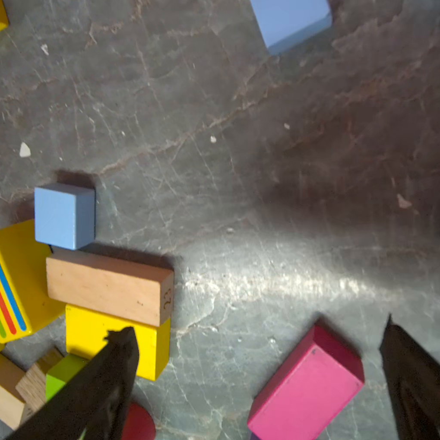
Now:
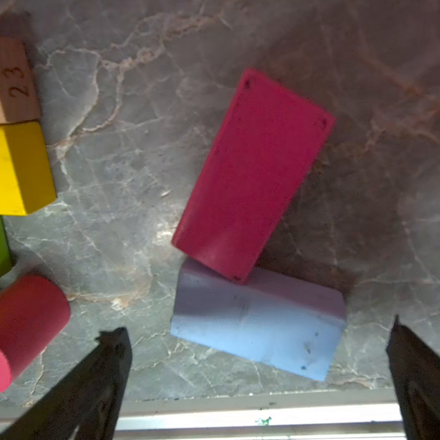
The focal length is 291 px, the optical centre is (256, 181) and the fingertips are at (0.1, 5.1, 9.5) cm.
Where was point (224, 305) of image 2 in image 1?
out of view
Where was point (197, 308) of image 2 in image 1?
out of view
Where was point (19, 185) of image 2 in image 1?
[155, 363]
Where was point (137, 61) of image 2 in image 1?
[242, 299]
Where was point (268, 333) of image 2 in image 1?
out of view
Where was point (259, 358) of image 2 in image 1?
out of view
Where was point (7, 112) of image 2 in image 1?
[161, 320]
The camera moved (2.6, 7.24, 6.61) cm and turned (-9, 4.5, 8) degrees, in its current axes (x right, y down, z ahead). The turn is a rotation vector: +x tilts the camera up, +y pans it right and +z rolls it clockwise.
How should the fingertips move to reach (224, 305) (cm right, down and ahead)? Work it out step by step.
Same point in image 1: out of view, so can't triangulate
Estimated depth: about 10.4 cm
Right of the camera: about -1.1 cm
Down from the camera: about 4.1 cm
From the fingertips = (right, down, depth) - fingertips = (-1.1, 4.1, 10.4) - (0.1, 5.1, 9.5) = (-1.2, -1.0, 0.9) cm
Is that point where the fingertips would close? maybe
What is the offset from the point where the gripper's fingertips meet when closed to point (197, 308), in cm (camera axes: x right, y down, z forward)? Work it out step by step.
Same point in image 1: out of view, so can't triangulate
Estimated depth: about 10.5 cm
Right of the camera: about -2.1 cm
Down from the camera: about 4.3 cm
From the fingertips = (right, down, depth) - fingertips = (-2.1, 4.3, 10.5) - (0.1, 5.1, 9.5) = (-2.2, -0.8, 1.0) cm
Is that point where the fingertips would close? maybe
